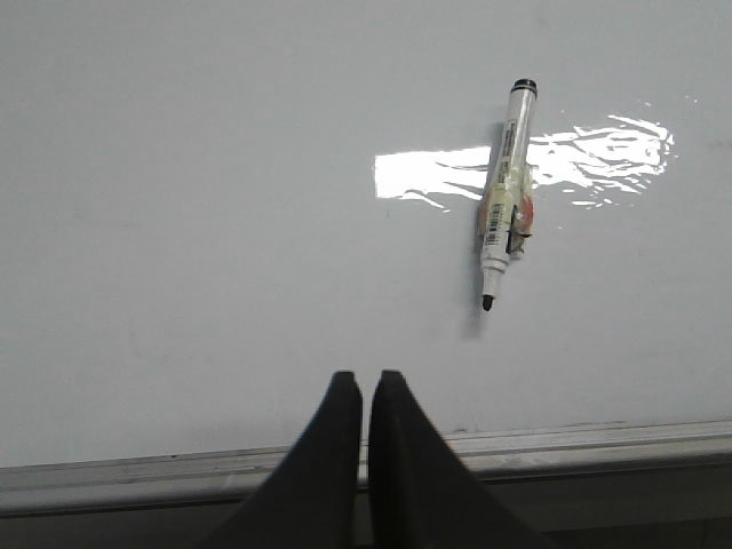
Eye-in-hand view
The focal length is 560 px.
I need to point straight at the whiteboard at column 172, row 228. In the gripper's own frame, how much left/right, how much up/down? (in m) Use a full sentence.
The sideways and vertical offset from the gripper's axis to the whiteboard at column 172, row 228 is 0.105 meters left and 0.026 meters down.
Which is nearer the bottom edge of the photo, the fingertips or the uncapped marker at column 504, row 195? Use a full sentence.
The fingertips are nearer the bottom of the photo than the uncapped marker at column 504, row 195.
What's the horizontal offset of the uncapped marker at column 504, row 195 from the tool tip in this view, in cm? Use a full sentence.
The TCP must translate sideways to align with the uncapped marker at column 504, row 195, by 7.6 centimeters right.
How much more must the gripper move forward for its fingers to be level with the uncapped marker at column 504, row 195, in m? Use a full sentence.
The forward distance from the fingertips along the gripper's axis to the uncapped marker at column 504, row 195 is 0.192 meters.
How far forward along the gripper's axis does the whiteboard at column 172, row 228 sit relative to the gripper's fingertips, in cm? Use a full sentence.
The fingertips would come level with the whiteboard at column 172, row 228 after a forward move of 20.3 centimeters.
